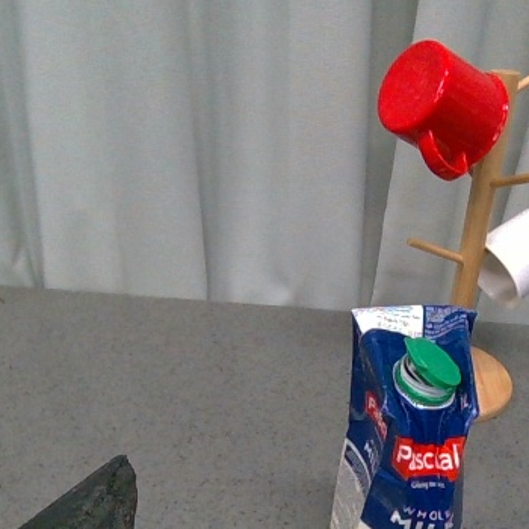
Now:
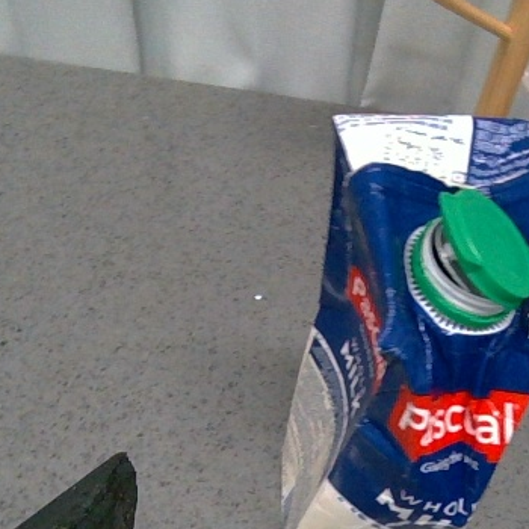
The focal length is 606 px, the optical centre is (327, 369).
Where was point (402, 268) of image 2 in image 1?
[391, 378]
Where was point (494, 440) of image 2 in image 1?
[450, 466]
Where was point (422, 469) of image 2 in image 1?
[412, 485]
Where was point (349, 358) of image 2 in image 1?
[369, 450]
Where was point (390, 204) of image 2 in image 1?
[383, 348]
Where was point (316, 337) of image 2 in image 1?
[348, 444]
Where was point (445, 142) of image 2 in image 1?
[409, 318]
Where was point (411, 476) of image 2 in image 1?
[406, 491]
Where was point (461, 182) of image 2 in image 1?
[420, 336]
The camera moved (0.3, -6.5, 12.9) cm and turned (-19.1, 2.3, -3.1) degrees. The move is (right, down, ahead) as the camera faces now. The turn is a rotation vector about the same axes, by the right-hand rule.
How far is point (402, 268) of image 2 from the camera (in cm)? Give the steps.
Match in image 1: (391, 378)
Lens distortion: small
Corrected for the turn = (391, 378) rotated by (19.1, -2.3, 3.1) degrees = (374, 173)
Disparity in y = 173 − 268 = -95 px
Pixels from centre = 173 − 369 = -196 px
Depth = (focal length × move down − pixels from centre × move ahead) / disparity = (606 × (-6.5) − (-196) × 12.9) / (-95) = (-3939 − (-2528.4)) / (-95) = -1410.6 / (-95) = 14.8 cm
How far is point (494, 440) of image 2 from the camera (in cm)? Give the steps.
Match in image 1: (450, 466)
Lens distortion: small
Corrected for the turn = (450, 466) rotated by (19.1, -2.3, 3.1) degrees = (425, 268)
Disparity in y = 268 − 440 = -172 px
Pixels from centre = 268 − 369 = -101 px
Depth = (focal length × move down − pixels from centre × move ahead) / disparity = (606 × (-6.5) − (-101) × 12.9) / (-172) = (-3939 − (-1302.9)) / (-172) = -2636.1 / (-172) = 15.3 cm
